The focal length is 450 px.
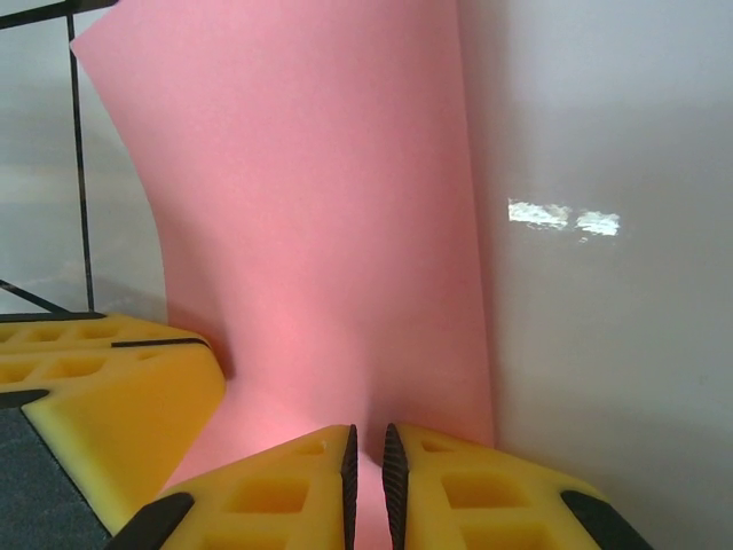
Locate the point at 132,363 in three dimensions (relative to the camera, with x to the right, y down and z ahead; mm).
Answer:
(-53, 19, 101)

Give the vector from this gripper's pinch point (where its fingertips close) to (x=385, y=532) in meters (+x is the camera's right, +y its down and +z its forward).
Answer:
(0.002, 0.020, 0.004)

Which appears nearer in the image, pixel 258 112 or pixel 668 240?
pixel 668 240

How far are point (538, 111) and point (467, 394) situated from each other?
4.9 centimetres

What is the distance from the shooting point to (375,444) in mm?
96

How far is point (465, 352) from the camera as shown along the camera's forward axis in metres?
0.080

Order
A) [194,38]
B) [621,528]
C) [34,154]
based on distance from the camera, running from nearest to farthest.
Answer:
[621,528] → [194,38] → [34,154]

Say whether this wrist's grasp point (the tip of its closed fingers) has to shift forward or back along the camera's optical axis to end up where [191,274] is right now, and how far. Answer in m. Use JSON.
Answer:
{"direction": "forward", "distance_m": 0.028}

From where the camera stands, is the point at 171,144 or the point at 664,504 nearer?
the point at 664,504

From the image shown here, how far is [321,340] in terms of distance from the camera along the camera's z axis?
0.098m

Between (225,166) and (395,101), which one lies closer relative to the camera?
(395,101)

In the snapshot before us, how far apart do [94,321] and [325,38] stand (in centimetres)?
9.7

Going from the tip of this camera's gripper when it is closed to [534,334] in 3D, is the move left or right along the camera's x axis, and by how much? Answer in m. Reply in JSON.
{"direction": "right", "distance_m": 0.026}

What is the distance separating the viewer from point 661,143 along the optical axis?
0.061 meters

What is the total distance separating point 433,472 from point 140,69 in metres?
0.120

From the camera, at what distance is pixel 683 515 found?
6.7 centimetres

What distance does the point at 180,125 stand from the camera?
11.2 centimetres

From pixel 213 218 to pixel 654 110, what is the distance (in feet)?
0.301

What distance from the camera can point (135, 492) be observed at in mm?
95

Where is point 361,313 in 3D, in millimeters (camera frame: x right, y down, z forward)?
(-1, 7, 90)

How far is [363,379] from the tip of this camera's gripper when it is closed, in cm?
1.4

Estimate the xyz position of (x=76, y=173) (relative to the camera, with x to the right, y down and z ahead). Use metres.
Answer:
(-0.095, -0.035, 0.146)

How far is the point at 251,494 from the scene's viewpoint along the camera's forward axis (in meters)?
0.069

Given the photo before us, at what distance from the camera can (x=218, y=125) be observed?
0.341 ft

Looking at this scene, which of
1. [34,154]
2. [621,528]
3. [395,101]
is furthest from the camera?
[34,154]

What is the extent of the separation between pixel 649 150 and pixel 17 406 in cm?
11.2
